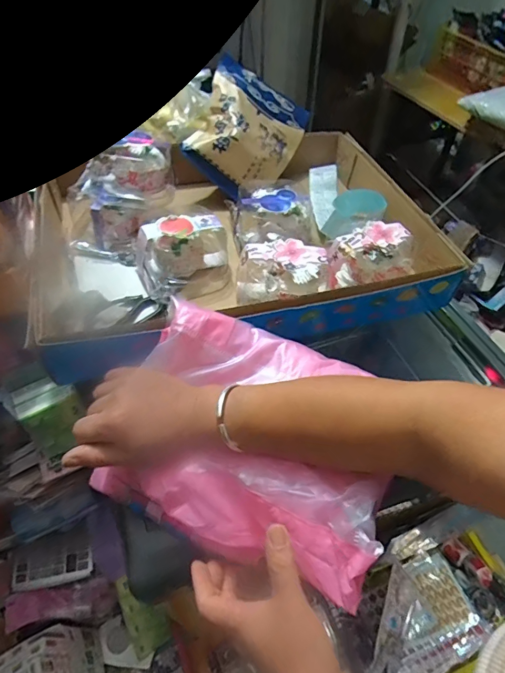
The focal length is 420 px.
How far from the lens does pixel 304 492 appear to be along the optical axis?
0.34 m

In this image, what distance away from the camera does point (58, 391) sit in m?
0.52

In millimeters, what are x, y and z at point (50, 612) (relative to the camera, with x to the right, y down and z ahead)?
(-349, 477, 720)

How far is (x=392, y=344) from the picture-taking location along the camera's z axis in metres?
0.79

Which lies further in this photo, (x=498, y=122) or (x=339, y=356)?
(x=498, y=122)

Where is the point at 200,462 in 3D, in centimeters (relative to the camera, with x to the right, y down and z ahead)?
(-4.7, 11.3, 37.1)

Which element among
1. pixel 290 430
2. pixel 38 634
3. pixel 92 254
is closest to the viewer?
pixel 290 430

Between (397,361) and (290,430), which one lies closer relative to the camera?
(290,430)

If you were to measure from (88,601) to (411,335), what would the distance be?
0.74 metres

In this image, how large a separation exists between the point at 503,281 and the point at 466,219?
249mm

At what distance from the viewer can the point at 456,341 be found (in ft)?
2.12

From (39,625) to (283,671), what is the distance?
675 mm

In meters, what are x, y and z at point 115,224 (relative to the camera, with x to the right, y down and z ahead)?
(-0.202, -0.165, 0.614)

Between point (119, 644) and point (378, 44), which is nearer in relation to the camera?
point (119, 644)

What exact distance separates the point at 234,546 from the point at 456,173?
2047 mm

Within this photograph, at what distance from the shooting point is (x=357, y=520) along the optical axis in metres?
0.31

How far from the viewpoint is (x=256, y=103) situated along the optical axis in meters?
0.70

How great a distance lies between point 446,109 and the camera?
1.20 meters

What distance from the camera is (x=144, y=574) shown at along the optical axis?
0.39 metres

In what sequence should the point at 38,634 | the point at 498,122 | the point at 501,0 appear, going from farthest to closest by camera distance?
the point at 501,0 > the point at 498,122 > the point at 38,634

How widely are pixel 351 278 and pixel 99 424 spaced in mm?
411

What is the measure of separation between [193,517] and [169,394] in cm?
11.4

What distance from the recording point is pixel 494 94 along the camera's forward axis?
1.06 metres
